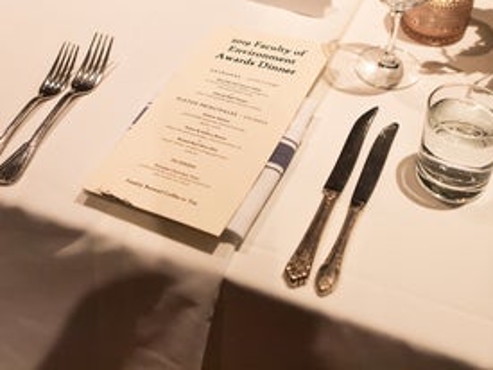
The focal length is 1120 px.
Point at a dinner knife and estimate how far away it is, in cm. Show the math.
Pixel: (327, 202)
Opposite edges: (291, 286), (373, 106)
Apparent size = sqrt((373 - 291)**2 + (286 - 106)**2) = 198 px
Physical size ~ 15.9 cm
Depth = focal length * physical size / apparent size = 1120 * 15.9 / 198 = 89.9 cm
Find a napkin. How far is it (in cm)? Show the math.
Pixel: (271, 173)
Opposite edges: (233, 239), (314, 99)
Apparent size = sqrt((314 - 233)**2 + (239 - 99)**2) = 162 px
Physical size ~ 13.5 cm
Depth = focal length * physical size / apparent size = 1120 * 13.5 / 162 = 93.3 cm
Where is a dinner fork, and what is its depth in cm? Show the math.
Pixel: (63, 103)
Opposite edges: (0, 184), (110, 36)
Apparent size = sqrt((110 - 0)**2 + (184 - 36)**2) = 184 px
Physical size ~ 16.9 cm
Depth = focal length * physical size / apparent size = 1120 * 16.9 / 184 = 102.9 cm
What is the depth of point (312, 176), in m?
0.957
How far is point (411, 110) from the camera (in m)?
1.029
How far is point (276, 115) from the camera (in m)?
0.992
